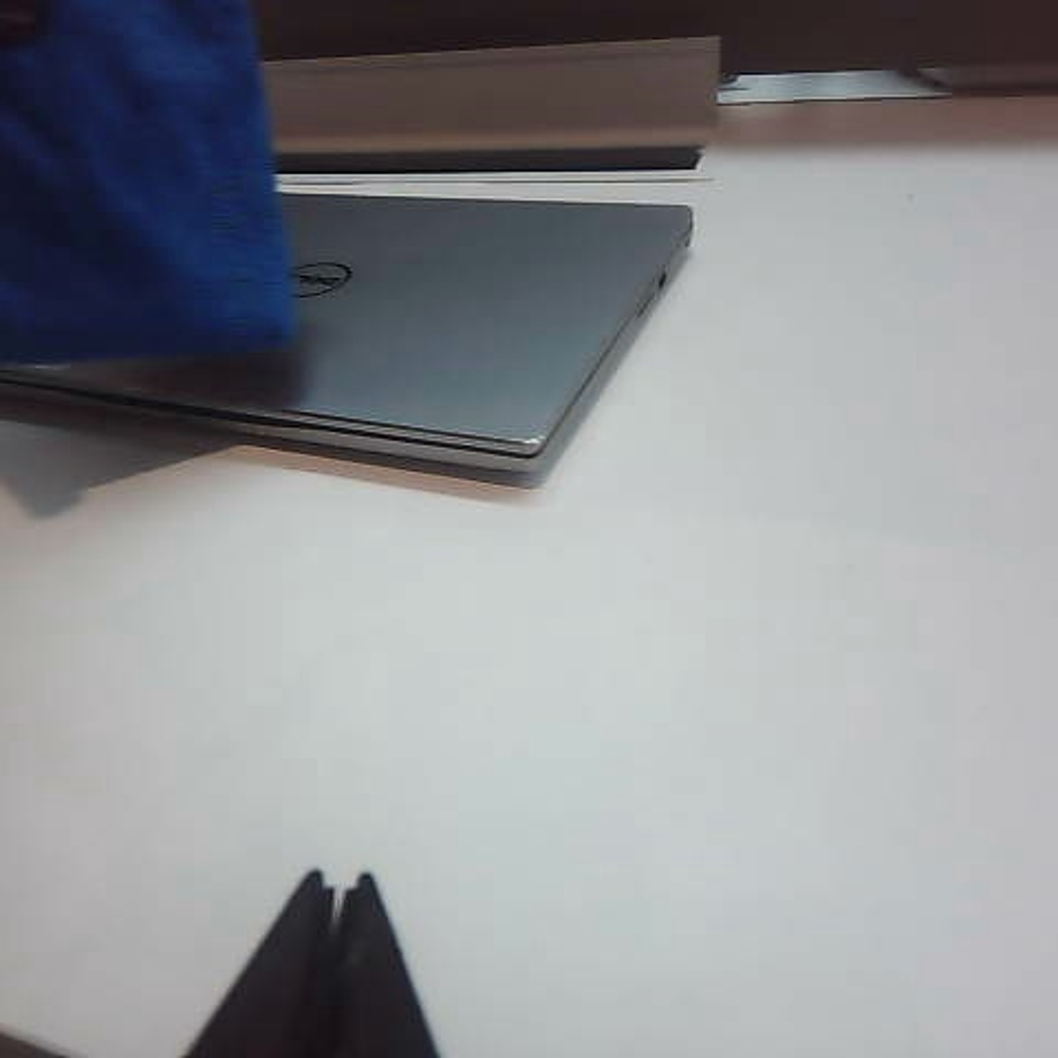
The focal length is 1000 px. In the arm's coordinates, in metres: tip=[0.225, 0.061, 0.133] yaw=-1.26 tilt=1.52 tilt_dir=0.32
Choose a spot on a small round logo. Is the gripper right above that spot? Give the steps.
Small round logo: at (316, 276)
Going straight down, the gripper lands: below the picture
Offset right in the picture ≈ -0.070 m
Offset up in the picture ≈ 0.420 m
Picture right, in the arm's axes = (cos(yaw), sin(yaw)) = (cos(-1.26), sin(-1.26)) = (0.306, -0.952)
Picture up, in the arm's axes = (-sin(yaw), cos(yaw)) = (0.952, 0.306)
Move = offset right * picture right + offset up * picture up = -0.070 * (0.306, -0.952) + 0.420 * (0.952, 0.306) = (0.378, 0.195) m
Goal = tip + move = (0.225, 0.061) + (0.378, 0.195) = (0.603, 0.256) m
Distance to move = sqrt(0.378^2 + 0.195^2) = 0.425 m
Lined up (within 0.02 m)? 0.425 >= 0.02, so no
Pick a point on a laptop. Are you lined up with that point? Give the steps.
Laptop: at (468, 329)
Going straight down, the gripper lands: below the picture
Offset right in the picture ≈ 0.005 m
Offset up in the picture ≈ 0.343 m
Picture right, in the arm's axes = (cos(yaw), sin(yaw)) = (cos(-1.26), sin(-1.26)) = (0.306, -0.952)
Picture up, in the arm's axes = (-sin(yaw), cos(yaw)) = (0.952, 0.306)
Move = offset right * picture right + offset up * picture up = 0.005 * (0.306, -0.952) + 0.343 * (0.952, 0.306) = (0.328, 0.100) m
Goal = tip + move = (0.225, 0.061) + (0.328, 0.100) = (0.553, 0.161) m
Distance to move = sqrt(0.328^2 + 0.100^2) = 0.343 m
Lined up (within 0.02 m)? 0.343 >= 0.02, so no
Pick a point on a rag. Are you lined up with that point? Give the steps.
Rag: at (91, 188)
Going straight down, the gripper lands: below the picture
Offset right in the picture ≈ -0.118 m
Offset up in the picture ≈ 0.291 m
Picture right, in the arm's axes = (cos(yaw), sin(yaw)) = (cos(-1.26), sin(-1.26)) = (0.306, -0.952)
Picture up, in the arm's axes = (-sin(yaw), cos(yaw)) = (0.952, 0.306)
Move = offset right * picture right + offset up * picture up = -0.118 * (0.306, -0.952) + 0.291 * (0.952, 0.306) = (0.241, 0.201) m
Goal = tip + move = (0.225, 0.061) + (0.241, 0.201) = (0.466, 0.262) m
Distance to move = sqrt(0.241^2 + 0.201^2) = 0.314 m
Lined up (within 0.02 m)? 0.314 >= 0.02, so no
